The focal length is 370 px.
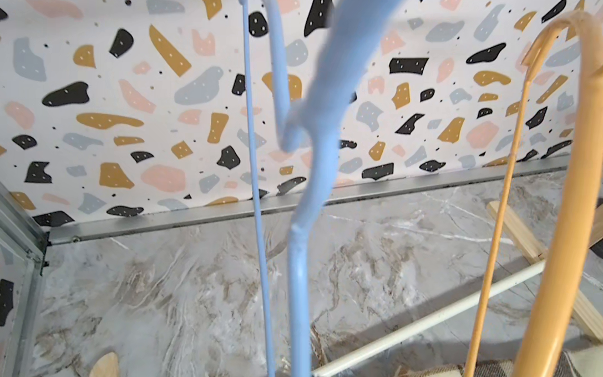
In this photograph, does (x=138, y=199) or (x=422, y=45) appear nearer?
(x=422, y=45)

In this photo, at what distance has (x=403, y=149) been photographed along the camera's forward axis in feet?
1.876

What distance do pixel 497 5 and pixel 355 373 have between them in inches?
16.77

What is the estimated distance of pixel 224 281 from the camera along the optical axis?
491 mm

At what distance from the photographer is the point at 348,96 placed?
0.200 ft

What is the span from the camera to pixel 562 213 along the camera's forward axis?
136 mm

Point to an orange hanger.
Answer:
[568,244]

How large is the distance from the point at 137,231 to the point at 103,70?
23.2cm

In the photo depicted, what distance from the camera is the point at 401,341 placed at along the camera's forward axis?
0.464m

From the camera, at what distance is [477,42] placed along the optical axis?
1.479ft

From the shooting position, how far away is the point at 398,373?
0.434m

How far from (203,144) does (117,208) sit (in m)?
0.168

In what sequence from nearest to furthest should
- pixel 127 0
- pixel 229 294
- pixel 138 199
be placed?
pixel 127 0 → pixel 229 294 → pixel 138 199

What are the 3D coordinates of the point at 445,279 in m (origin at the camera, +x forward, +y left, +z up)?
(0.515, -0.199, -0.118)

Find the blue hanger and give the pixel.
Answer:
(299, 280)

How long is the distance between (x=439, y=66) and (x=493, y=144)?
0.736 ft

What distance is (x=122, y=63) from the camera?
360 millimetres

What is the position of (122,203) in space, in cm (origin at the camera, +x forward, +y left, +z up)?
(52.0, 24.9, -2.0)

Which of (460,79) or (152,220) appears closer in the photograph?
(460,79)
